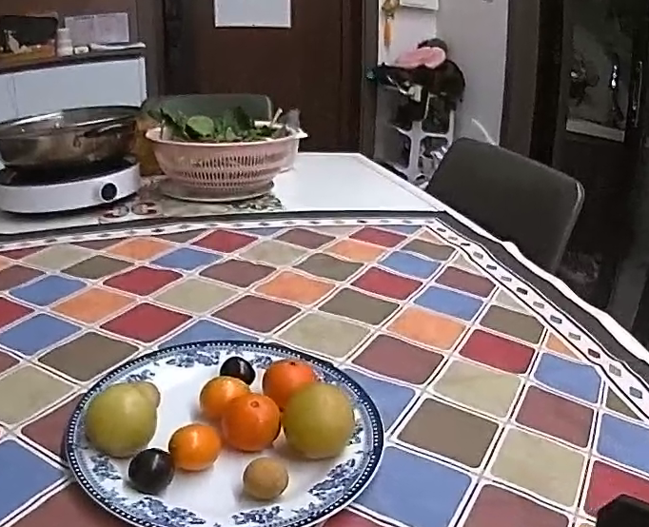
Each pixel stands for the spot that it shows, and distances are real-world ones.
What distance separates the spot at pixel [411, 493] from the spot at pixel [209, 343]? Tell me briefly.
The distance is about 8.5 inches.
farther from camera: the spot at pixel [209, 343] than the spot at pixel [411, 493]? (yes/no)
yes
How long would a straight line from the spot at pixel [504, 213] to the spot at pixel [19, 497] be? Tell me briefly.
33.1 inches
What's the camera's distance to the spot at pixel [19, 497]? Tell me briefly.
Estimated at 12.2 inches.
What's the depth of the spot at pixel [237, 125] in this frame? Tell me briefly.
Approximately 40.6 inches.
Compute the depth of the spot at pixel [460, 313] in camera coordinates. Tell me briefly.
24.4 inches.
